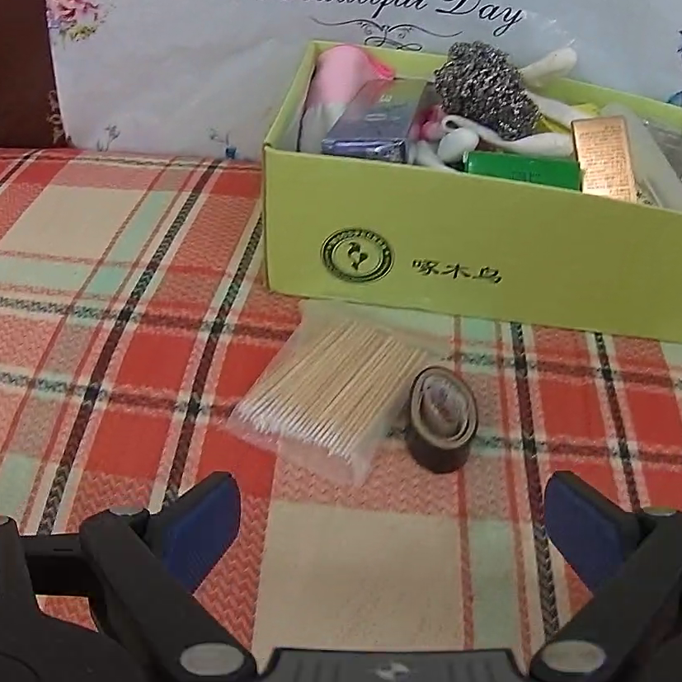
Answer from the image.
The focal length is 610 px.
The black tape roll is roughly 3.1 centimeters across.
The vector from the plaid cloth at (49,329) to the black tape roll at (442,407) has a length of 20.5 centimeters.
